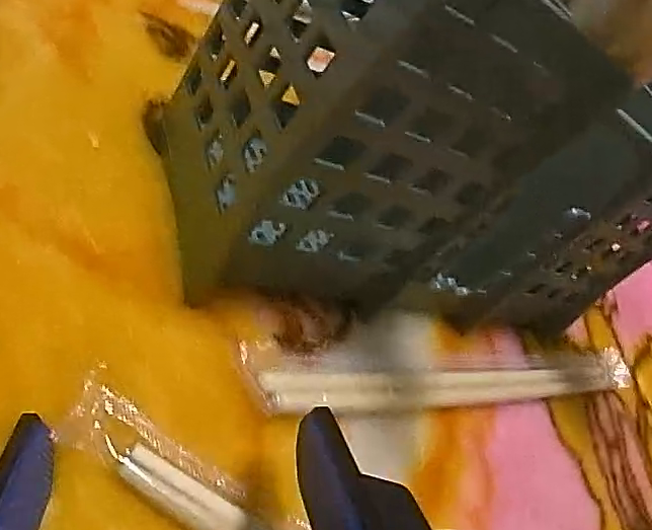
[request] What's the camera depth reading for the point at column 235, row 323, in inches?
[reply] 6.1 in.
[request] What's the camera depth reading for the point at column 224, row 156, in inches?
[reply] 5.9 in.
[request] What's the camera depth reading for the point at column 486, row 260, in inches?
[reply] 7.8 in.
[request] What's the camera depth reading for the point at column 642, row 470, in inches?
[reply] 10.1 in.
[request] What's the camera depth reading for the point at column 80, row 74, in inches?
[reply] 7.0 in.
